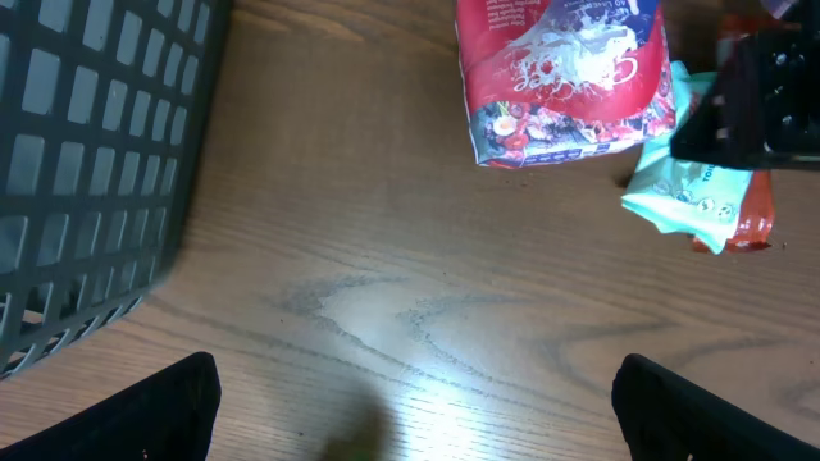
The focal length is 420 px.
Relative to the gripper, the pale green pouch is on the right.
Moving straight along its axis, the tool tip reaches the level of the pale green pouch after 19 cm.
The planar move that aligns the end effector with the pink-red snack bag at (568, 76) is 10 cm right and 4 cm up.
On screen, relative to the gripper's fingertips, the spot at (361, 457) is lower.
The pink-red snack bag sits 26 cm from the camera.
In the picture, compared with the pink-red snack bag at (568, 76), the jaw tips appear lower.
